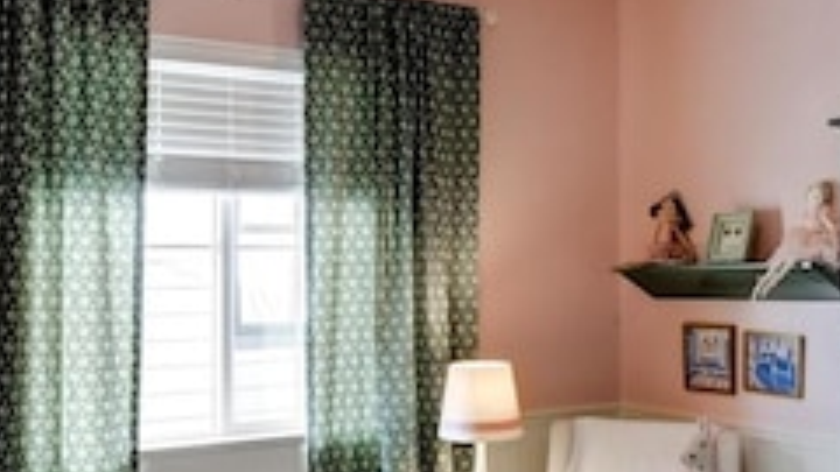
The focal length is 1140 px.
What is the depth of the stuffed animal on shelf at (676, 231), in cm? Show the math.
Endpoints: (673, 190), (675, 263)
True span: about 25.5 cm
Span in the image = sqrt((675 - 673)^2 + (263 - 190)^2) = 73 px
Distance = focal length * true span / span in the image = 1140 * 25.5 / 73 = 398.2 cm
